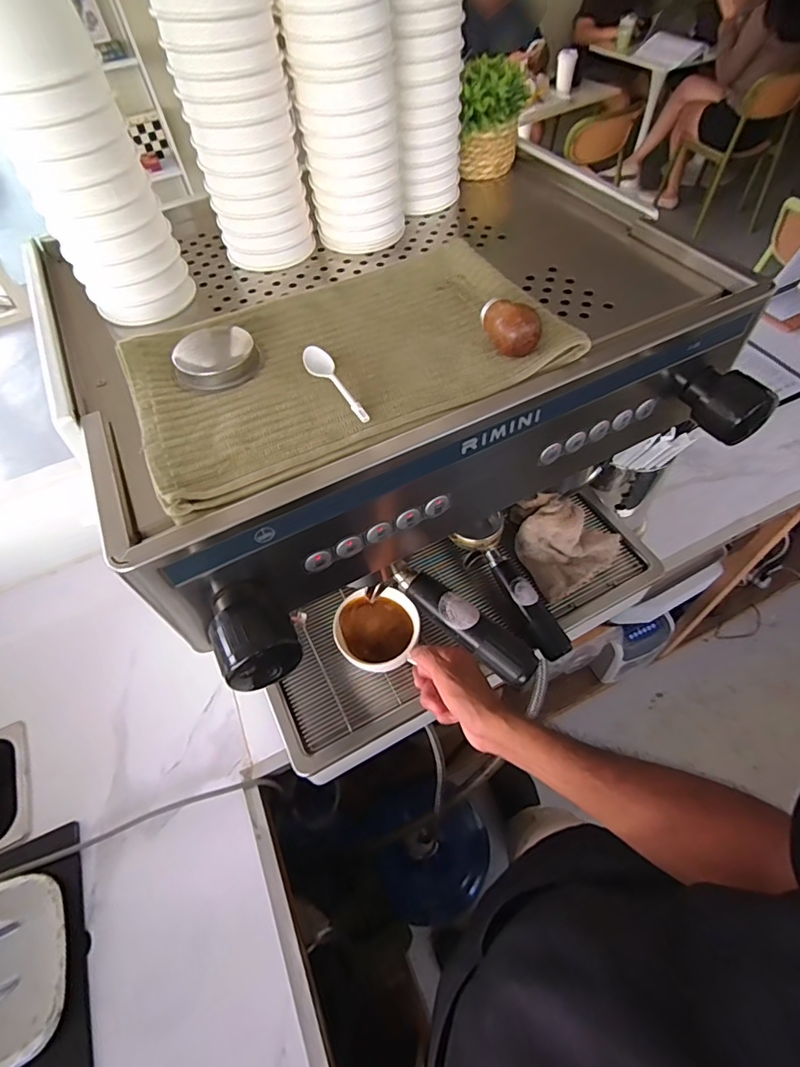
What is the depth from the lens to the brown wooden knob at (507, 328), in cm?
35.5
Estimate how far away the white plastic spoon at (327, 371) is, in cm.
35.0
